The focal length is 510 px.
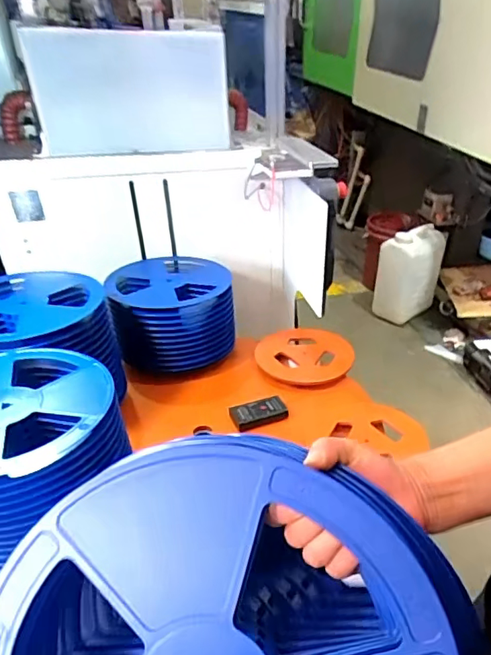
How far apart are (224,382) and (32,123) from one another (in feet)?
3.04

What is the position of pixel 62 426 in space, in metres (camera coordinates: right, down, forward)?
(-0.287, 0.161, 0.839)

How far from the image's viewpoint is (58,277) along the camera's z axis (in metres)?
1.26

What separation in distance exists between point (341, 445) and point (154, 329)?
3.268 ft

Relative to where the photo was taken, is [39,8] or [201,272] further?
[39,8]

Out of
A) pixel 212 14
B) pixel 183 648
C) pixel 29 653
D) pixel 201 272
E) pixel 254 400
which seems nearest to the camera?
pixel 183 648

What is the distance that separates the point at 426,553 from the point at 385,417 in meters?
0.87

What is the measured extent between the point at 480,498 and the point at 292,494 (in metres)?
0.15

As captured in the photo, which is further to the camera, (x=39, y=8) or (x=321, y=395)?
(x=39, y=8)

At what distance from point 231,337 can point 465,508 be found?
108.6cm

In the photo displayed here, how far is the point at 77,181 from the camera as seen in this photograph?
1.48 m

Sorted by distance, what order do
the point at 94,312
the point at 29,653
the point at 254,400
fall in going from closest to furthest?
the point at 29,653
the point at 94,312
the point at 254,400

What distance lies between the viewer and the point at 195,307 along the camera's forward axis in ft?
4.34

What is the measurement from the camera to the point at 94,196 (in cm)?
152.7

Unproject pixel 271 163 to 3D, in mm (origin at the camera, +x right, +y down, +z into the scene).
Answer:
(74, -391, 1337)

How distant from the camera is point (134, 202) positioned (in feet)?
5.16

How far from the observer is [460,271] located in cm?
273.5

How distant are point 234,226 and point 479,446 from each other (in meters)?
1.35

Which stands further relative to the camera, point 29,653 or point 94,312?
point 94,312

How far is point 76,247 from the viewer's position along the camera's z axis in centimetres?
159.7

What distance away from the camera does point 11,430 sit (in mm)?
813

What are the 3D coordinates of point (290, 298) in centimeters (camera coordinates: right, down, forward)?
(16.6, -9.4, 183.2)

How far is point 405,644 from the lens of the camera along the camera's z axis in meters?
0.28
